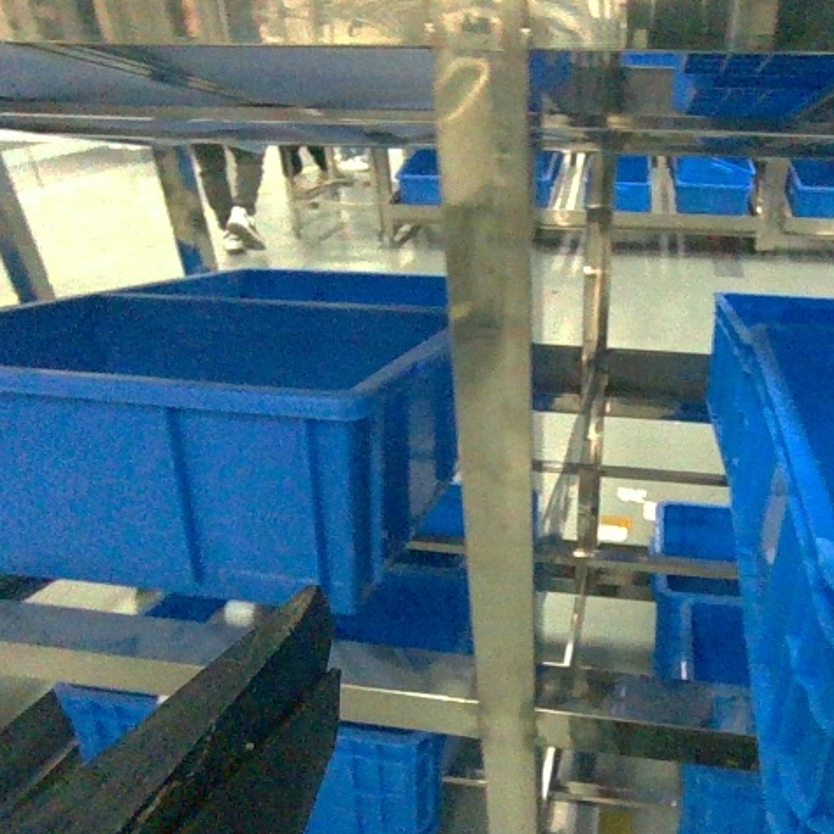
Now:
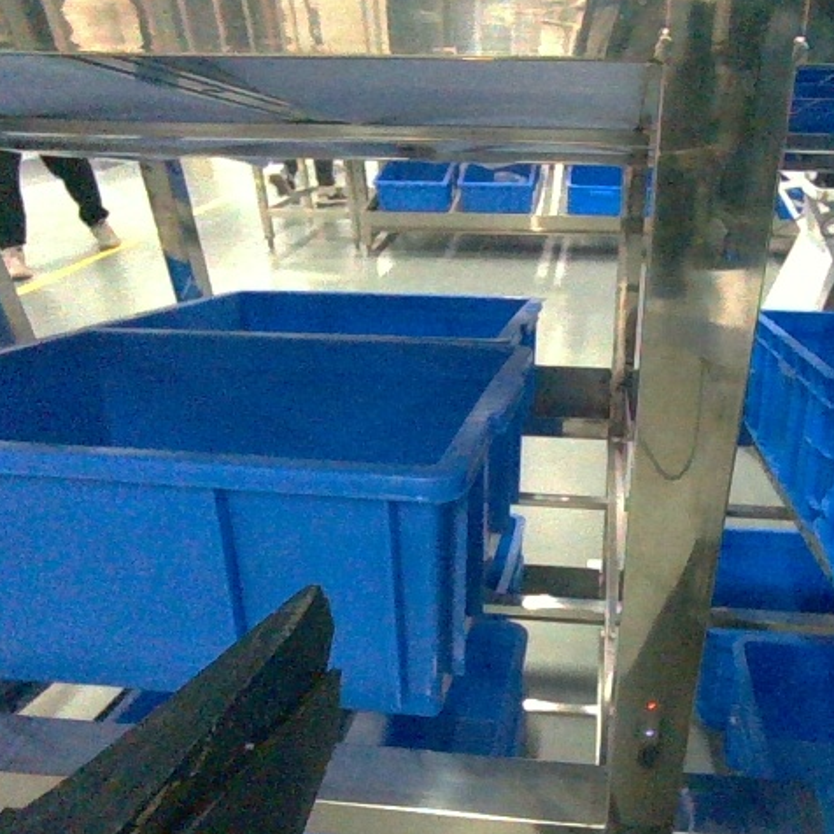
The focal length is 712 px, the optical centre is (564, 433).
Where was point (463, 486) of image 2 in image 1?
[369, 407]
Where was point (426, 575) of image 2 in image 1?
[340, 485]
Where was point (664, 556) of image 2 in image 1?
[491, 448]
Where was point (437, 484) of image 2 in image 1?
[345, 404]
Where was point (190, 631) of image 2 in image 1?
[149, 532]
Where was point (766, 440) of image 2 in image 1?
[717, 412]
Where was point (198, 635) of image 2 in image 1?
[156, 535]
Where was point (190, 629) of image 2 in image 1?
[149, 530]
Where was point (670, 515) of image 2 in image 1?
[490, 412]
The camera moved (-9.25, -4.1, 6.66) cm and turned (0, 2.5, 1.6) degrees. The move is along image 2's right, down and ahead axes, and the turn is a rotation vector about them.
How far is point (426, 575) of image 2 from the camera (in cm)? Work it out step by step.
Match in image 1: (340, 485)
Lens distortion: small
Without the rotation = (340, 485) rotated by (0, -2.5, -1.6) degrees = (307, 493)
Shift in x = 307 - 426 = -119 px
Pixels from centre = 307 - 564 = -257 px
Depth = (focal length * move right - pixels from centre * move ahead) / shift = (712 * (-9.25) - (-257) * 6.66) / (-119) = (-6586 - (-1711.62)) / (-119) = -4874.38 / (-119) = 41.0 cm
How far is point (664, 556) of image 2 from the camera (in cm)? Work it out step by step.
Match in image 1: (491, 448)
Lens distortion: small
Without the rotation = (491, 448) rotated by (0, -2.5, -1.6) degrees = (460, 451)
Shift in x = 460 - 664 = -204 px
Pixels from centre = 460 - 564 = -104 px
Depth = (focal length * move right - pixels from centre * move ahead) / shift = (712 * (-9.25) - (-104) * 6.66) / (-204) = (-6586 - (-692.64)) / (-204) = -5893.36 / (-204) = 28.9 cm
